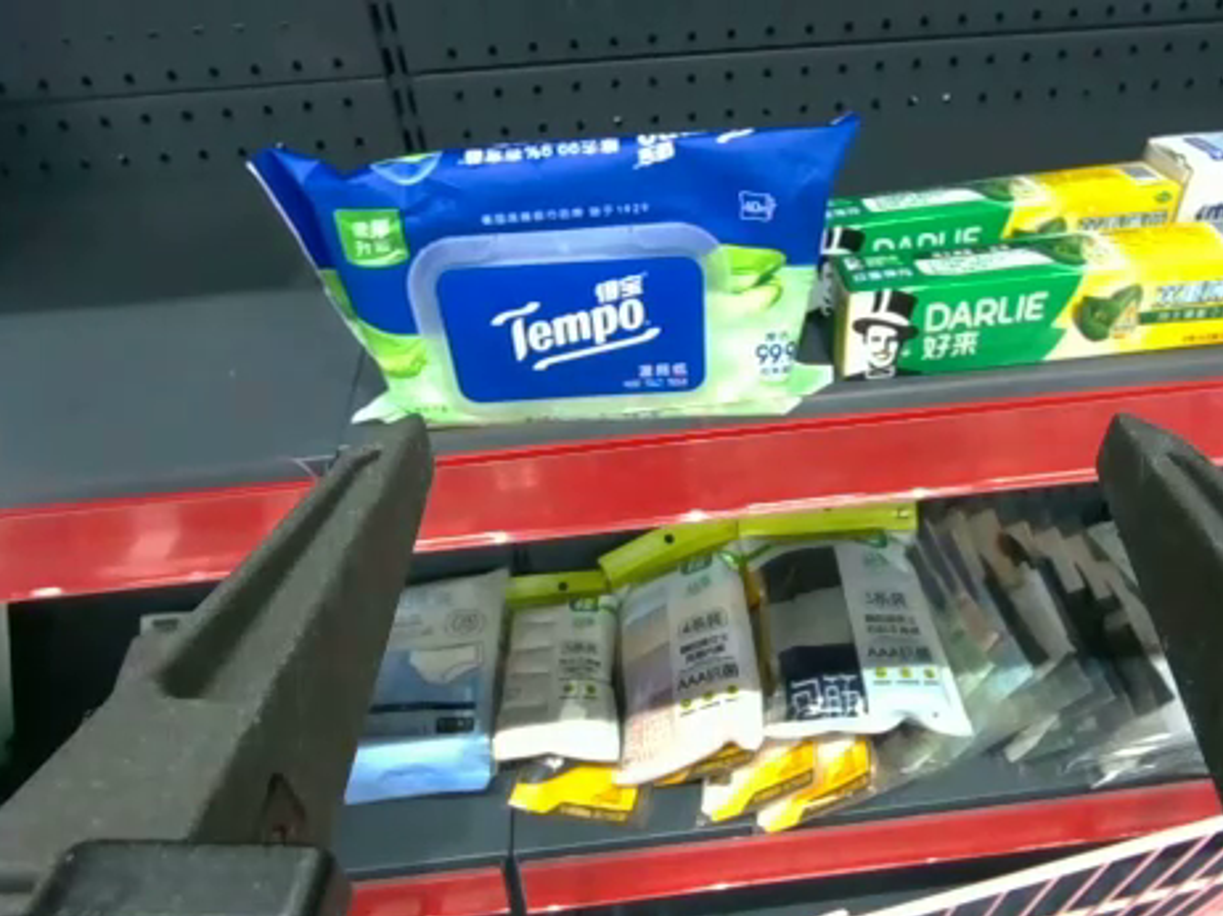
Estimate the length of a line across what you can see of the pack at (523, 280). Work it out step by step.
Actual size ≈ 19.0 cm
Edges: (328, 291), (817, 264)
Size in the image = √((817 − 328)² + (291 − 264)²) = 490 px
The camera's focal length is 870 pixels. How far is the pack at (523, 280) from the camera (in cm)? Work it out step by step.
Depth = focal length × actual size / size in the image = 870 × 19.0 / 490 = 33.7 cm
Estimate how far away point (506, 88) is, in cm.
54.6
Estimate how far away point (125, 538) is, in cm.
36.6
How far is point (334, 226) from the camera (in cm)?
30.4
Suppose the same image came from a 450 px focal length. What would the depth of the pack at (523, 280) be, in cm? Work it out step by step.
Depth = focal length × actual size / size in the image = 450 × 19.0 / 490 = 17.4 cm
